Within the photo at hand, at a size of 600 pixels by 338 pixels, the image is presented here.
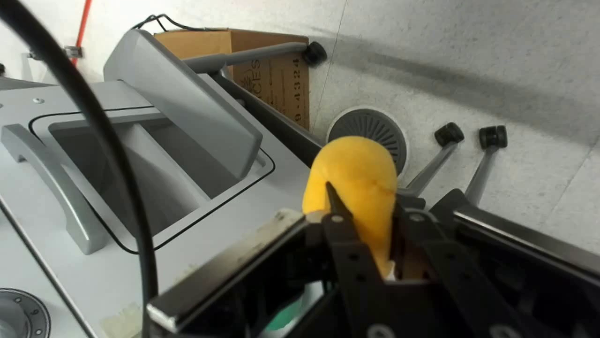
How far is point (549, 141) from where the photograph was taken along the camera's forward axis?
2.421 feet

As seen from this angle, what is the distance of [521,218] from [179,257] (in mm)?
809

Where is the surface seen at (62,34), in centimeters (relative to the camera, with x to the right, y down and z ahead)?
(-116.0, -65.8, 168.7)

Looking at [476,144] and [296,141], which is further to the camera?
[476,144]

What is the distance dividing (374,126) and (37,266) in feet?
2.646

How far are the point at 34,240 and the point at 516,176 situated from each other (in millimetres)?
874

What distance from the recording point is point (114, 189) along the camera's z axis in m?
0.434

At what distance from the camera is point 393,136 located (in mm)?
897

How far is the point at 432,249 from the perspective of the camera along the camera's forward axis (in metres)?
0.101

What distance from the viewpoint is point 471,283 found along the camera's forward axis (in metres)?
0.084

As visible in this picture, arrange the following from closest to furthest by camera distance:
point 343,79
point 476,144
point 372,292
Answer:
1. point 372,292
2. point 476,144
3. point 343,79

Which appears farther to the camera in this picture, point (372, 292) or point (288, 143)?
point (288, 143)

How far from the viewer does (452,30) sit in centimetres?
78.3

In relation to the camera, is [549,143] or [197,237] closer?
[197,237]

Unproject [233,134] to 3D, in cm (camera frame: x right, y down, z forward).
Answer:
(-6.0, -3.1, 31.2)

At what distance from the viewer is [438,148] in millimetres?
865

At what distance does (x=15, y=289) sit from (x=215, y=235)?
0.460ft

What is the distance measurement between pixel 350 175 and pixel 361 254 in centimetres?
5.2

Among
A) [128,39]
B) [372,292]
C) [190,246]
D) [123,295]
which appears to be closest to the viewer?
[372,292]

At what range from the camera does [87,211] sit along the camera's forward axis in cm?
24.3

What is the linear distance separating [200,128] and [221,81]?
28.9 centimetres

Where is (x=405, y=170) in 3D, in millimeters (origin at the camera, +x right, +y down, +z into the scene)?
(282, 2, 912)

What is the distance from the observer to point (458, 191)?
0.463m
